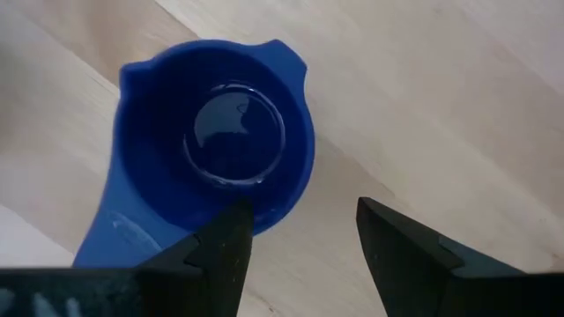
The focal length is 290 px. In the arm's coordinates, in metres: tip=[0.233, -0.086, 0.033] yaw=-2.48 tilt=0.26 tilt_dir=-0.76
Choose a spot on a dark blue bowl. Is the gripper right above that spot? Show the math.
Dark blue bowl: at (217, 144)
Going straight down, the gripper lands at: (304, 182)
Error right in the image ≈ -0.047 m
Error up in the image ≈ 0.021 m
Image right, in the arm's axes = (cos(yaw), sin(yaw)) = (cos(-2.48), sin(-2.48)) = (-0.789, -0.614)
Image up, in the arm's axes = (-sin(yaw), cos(yaw)) = (0.614, -0.789)
Move = error right × image right + error up × image up = -0.047 × (-0.789, -0.614) + 0.021 × (0.614, -0.789) = (0.050, 0.012) m
New position = tip + move = (0.233, -0.086) + (0.050, 0.012) = (0.283, -0.074) m
Length of the move = √(0.050² + 0.012²) = 0.051 m
Lined up (within 0.02 m)? 0.051 ≥ 0.02, so no
